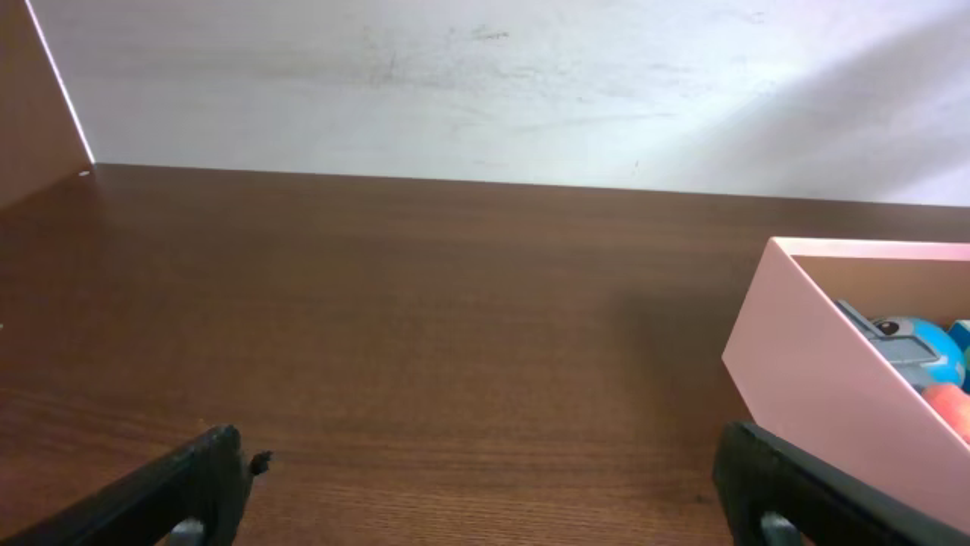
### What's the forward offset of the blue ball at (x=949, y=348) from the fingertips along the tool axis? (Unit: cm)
18 centimetres

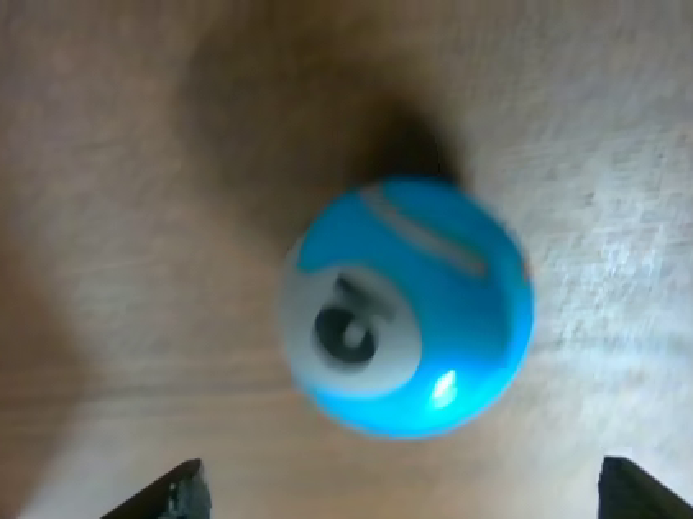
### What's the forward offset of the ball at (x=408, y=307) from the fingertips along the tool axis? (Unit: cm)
2 centimetres

